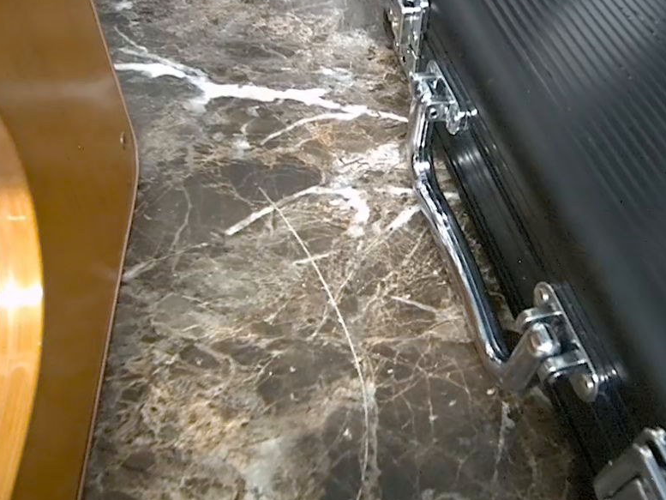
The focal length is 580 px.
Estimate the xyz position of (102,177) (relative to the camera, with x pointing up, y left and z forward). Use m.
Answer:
(0.022, 0.071, 0.194)

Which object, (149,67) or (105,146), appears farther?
(149,67)

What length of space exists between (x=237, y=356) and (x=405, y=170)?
4.06 inches

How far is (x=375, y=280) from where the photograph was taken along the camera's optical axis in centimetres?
21.6

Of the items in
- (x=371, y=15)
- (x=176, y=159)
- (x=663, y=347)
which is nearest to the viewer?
(x=663, y=347)

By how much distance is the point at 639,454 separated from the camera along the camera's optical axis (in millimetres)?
130

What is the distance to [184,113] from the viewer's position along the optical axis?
266 millimetres

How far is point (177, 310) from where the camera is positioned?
0.686 feet

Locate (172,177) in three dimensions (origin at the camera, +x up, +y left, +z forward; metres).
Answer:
(0.028, 0.062, 0.243)

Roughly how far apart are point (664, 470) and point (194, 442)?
0.131m

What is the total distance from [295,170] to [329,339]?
7.6 cm

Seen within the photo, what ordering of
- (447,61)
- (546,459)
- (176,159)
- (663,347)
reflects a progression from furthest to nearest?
1. (176,159)
2. (447,61)
3. (546,459)
4. (663,347)

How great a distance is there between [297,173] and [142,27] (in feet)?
0.396

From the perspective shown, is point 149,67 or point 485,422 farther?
point 149,67

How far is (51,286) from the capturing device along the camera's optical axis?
0.158 meters

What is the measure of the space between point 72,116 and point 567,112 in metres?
0.150

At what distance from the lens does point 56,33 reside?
16.3cm

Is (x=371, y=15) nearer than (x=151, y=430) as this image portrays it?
No

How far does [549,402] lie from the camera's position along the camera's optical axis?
0.616 feet

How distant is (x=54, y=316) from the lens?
15.9 cm

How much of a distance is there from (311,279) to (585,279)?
0.100m

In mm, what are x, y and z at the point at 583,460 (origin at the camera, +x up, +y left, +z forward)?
(-61, -78, 171)

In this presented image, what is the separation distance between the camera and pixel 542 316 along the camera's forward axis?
16.0 cm
